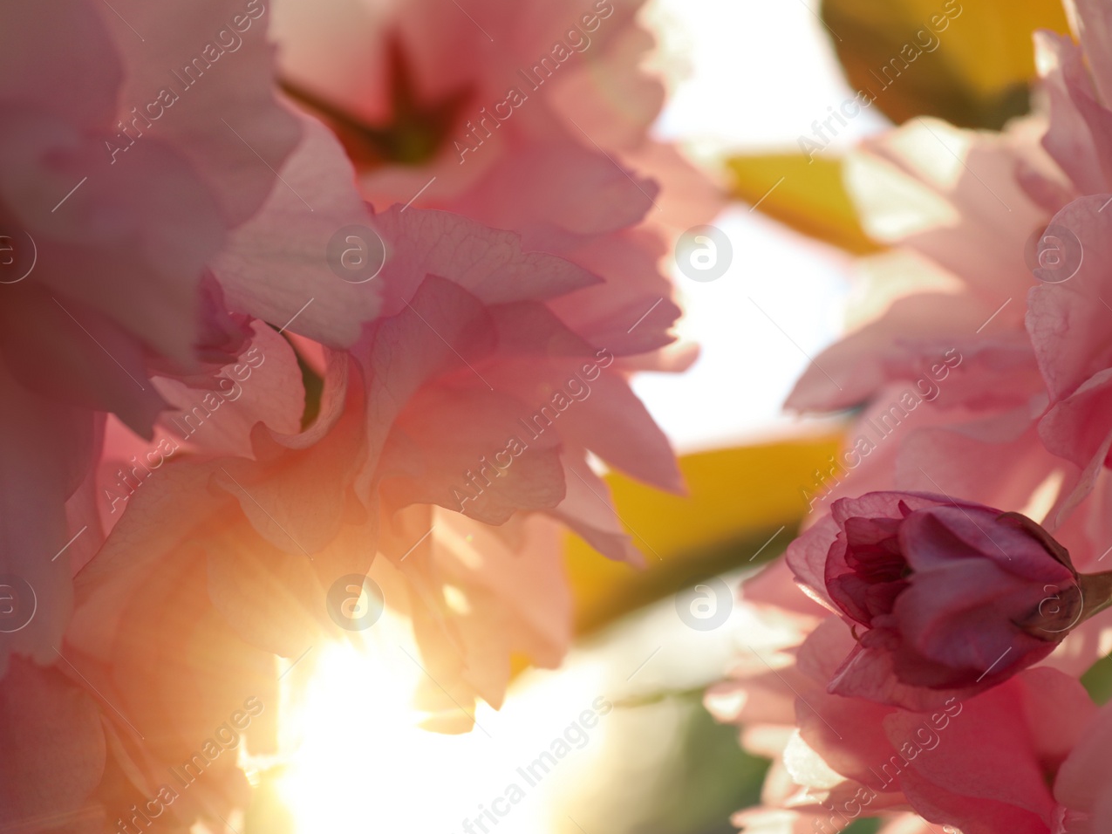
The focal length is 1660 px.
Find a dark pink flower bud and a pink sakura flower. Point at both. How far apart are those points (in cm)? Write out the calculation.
Dark pink flower bud: at (935, 594), depth ≈ 11.6 cm
Pink sakura flower: at (446, 461), depth ≈ 13.4 cm
Offset in the image plane ≈ 3.6 cm
Depth offset = 13.4 − 11.6 = 1.8 cm
Total distance = √(offset in the image plane² + depth offset²) = √(3.6² + 1.8²) = 4.0 cm
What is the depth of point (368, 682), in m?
0.154
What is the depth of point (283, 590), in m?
0.135
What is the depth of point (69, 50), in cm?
11.9
